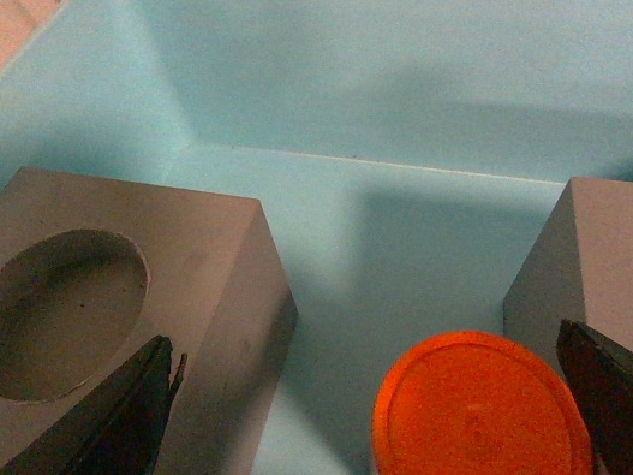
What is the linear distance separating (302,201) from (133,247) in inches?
4.82

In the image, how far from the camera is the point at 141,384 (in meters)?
0.084

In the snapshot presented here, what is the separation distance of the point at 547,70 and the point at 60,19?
0.198 meters

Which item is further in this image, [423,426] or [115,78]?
[115,78]

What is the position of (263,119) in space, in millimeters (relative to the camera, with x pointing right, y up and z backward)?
(-29, 64, -258)

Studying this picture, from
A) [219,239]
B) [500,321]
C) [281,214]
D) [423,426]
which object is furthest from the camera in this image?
[281,214]

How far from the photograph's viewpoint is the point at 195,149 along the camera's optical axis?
27.9 centimetres

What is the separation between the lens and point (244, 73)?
236 mm

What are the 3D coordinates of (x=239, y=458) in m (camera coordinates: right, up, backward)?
(-0.026, -0.076, -0.164)

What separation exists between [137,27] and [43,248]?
0.127 meters

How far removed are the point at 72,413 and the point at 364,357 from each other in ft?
0.467

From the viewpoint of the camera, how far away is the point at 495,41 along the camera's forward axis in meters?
0.192

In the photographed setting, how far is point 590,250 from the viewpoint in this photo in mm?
127

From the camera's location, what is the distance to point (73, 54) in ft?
0.638

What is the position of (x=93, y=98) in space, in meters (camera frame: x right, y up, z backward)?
(-0.098, 0.061, -0.206)

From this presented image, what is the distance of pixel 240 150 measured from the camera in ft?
0.908

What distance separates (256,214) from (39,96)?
0.349ft

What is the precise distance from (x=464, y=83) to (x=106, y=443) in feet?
0.644

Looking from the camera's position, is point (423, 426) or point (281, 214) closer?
point (423, 426)

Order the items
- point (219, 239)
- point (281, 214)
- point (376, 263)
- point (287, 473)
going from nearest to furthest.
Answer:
point (219, 239)
point (287, 473)
point (376, 263)
point (281, 214)

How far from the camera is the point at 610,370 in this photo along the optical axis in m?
0.085

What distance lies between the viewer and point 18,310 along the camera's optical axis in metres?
0.142

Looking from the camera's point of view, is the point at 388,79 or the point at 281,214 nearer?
the point at 388,79
